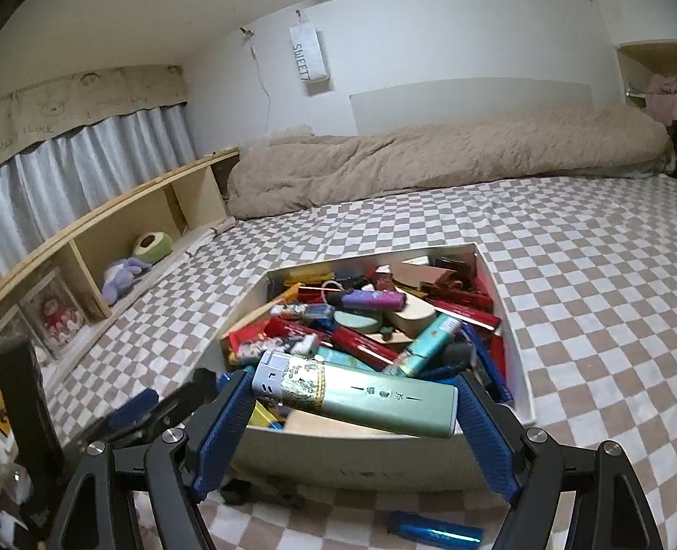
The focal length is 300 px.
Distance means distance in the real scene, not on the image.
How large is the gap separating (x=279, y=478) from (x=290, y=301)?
21.9 centimetres

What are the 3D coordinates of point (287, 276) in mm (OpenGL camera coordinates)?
(-75, -1, -431)

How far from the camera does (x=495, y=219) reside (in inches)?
24.85

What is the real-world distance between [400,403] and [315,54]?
4.347ft

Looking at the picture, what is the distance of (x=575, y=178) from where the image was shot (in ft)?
2.42

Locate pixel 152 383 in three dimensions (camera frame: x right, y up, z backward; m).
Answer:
(-0.325, -0.179, -0.412)

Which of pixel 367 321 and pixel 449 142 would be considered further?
pixel 449 142

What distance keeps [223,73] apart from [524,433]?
1.67m

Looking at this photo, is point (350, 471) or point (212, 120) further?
point (212, 120)

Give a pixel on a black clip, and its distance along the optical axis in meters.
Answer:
(237, 491), 0.218 meters

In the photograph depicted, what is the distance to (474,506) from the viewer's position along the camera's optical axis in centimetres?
17.1

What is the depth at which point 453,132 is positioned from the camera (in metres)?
0.94

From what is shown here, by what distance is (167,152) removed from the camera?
3.881ft

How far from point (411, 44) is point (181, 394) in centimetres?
138.9

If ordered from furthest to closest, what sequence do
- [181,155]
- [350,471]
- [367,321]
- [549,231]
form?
[181,155] → [549,231] → [367,321] → [350,471]

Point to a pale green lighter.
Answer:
[357, 398]

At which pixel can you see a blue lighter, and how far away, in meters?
[433, 535], 0.153 meters

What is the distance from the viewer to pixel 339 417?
0.316ft

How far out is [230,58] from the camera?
44.09 inches

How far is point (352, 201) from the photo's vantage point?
1035 mm
